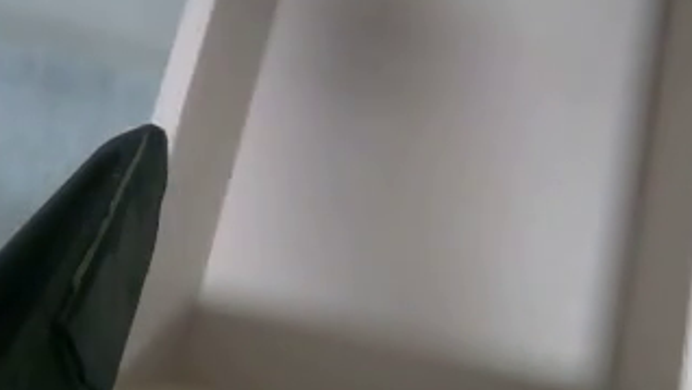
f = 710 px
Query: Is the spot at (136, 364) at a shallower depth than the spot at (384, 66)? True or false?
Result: true
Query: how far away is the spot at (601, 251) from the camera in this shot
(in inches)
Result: about 21.2 in
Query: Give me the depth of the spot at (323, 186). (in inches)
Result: about 22.4 in
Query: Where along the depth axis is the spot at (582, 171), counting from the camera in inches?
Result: about 21.7 in
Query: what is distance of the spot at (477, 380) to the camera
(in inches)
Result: about 21.2 in
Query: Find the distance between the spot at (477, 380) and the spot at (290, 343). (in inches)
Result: about 5.7 in
